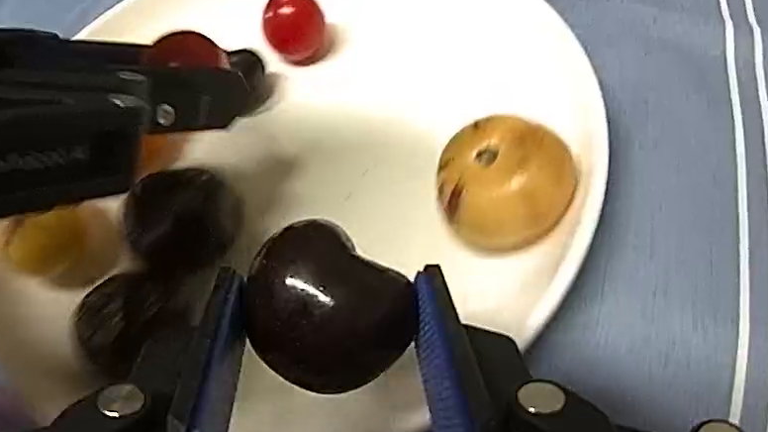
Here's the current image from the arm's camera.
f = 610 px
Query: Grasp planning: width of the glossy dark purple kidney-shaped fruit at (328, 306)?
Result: 34 mm
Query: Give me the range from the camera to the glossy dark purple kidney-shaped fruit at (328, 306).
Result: 108 mm
